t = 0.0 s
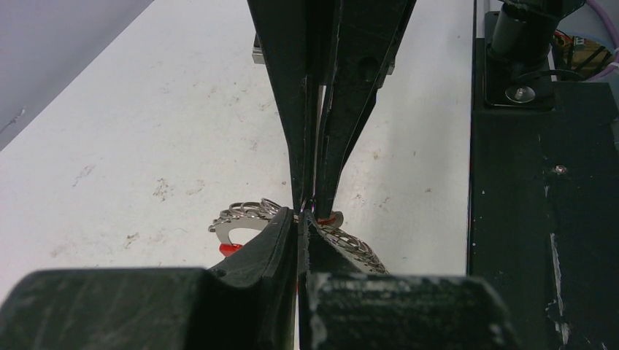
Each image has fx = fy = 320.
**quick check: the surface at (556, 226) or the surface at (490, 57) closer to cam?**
The surface at (556, 226)

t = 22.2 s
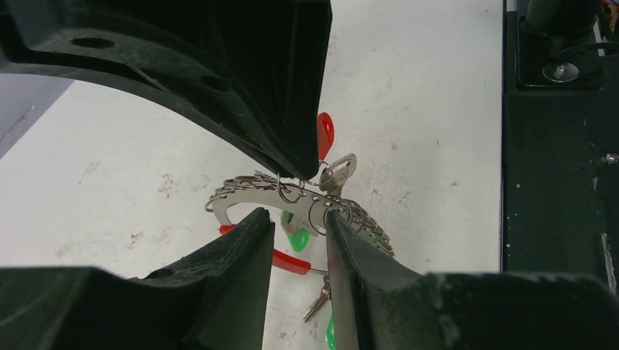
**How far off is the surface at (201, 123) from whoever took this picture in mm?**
Around 122 millimeters

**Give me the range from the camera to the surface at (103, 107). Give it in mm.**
Around 510 millimeters

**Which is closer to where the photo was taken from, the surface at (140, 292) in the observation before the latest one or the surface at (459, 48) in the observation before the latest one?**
The surface at (140, 292) in the observation before the latest one

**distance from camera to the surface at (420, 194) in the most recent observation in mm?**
Around 291 millimeters

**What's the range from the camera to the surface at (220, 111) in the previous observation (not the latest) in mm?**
Around 462 millimeters

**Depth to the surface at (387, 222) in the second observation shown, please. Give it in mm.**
Around 284 millimeters

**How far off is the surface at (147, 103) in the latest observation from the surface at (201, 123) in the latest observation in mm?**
Around 425 millimeters

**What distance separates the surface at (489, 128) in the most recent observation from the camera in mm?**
Around 311 millimeters

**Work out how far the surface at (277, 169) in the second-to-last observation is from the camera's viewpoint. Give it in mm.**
Around 379 millimeters

